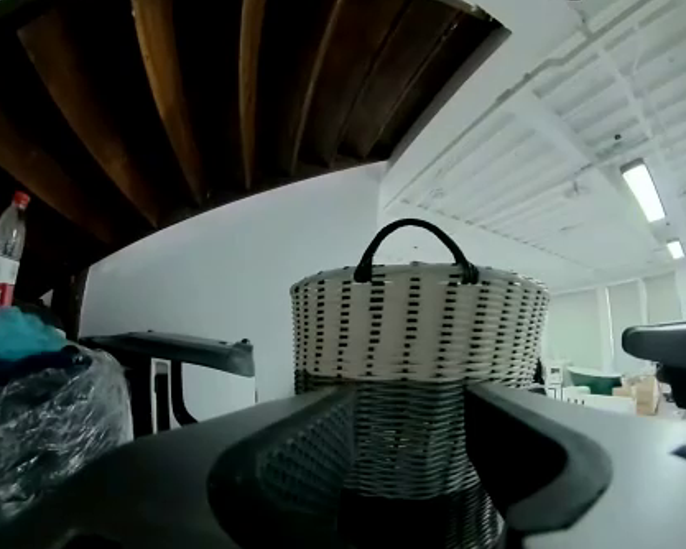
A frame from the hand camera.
Find the basket and give the pixel.
(418, 326)
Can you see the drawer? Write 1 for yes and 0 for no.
0
